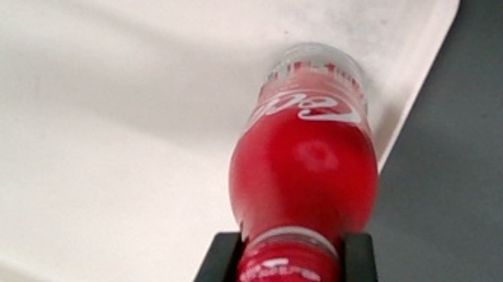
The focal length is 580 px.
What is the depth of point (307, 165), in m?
0.161
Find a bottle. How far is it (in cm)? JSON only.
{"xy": [302, 163], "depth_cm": 16.2}
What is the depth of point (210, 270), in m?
0.130
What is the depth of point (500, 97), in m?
0.311
